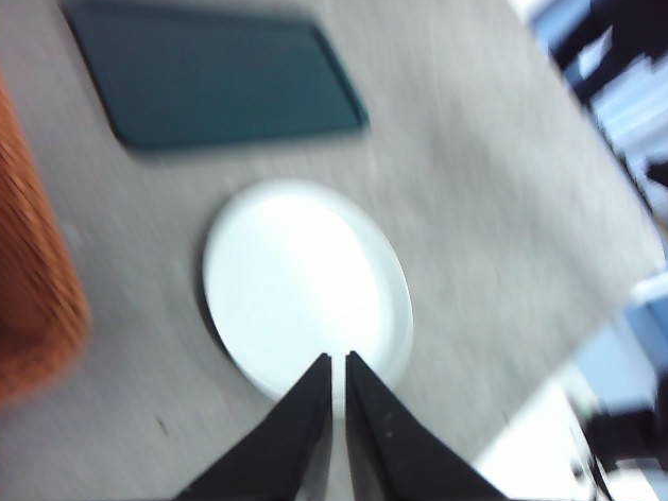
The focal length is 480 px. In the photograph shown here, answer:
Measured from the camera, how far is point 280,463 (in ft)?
0.25

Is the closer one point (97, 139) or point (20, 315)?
point (20, 315)

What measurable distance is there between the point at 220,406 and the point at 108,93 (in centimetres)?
24.1

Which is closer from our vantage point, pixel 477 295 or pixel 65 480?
pixel 65 480

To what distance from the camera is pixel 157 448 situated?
289mm

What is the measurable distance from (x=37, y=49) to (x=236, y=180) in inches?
6.58

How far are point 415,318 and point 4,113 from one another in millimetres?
345

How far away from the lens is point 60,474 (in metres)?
0.26

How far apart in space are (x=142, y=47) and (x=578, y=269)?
0.59 meters

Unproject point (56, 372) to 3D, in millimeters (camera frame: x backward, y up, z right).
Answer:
(-224, -56, -127)

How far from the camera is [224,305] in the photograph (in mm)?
344

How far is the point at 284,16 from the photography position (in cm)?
52.6

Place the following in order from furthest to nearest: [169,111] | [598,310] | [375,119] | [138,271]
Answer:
1. [598,310]
2. [375,119]
3. [169,111]
4. [138,271]

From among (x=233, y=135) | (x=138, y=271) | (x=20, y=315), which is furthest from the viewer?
(x=233, y=135)

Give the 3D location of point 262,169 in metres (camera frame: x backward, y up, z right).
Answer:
(-0.422, 0.071, -0.062)

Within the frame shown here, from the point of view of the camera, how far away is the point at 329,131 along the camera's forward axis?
487 mm

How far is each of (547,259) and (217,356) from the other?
0.47 metres

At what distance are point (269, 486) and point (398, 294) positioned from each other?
36.8 centimetres

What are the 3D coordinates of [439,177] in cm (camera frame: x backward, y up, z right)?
(-56.8, 8.6, 12.4)

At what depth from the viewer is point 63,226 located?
31.1cm

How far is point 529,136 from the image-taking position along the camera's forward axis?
751mm

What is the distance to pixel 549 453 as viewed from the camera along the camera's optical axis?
481mm

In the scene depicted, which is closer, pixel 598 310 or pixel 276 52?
pixel 276 52
